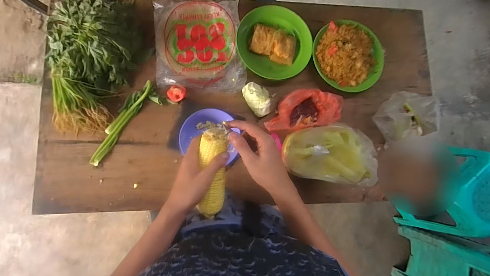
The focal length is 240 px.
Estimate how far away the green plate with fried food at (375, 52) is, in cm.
70.0
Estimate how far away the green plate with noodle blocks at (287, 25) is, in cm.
68.4
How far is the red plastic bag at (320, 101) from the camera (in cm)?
65.4
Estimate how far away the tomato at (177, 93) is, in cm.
63.0
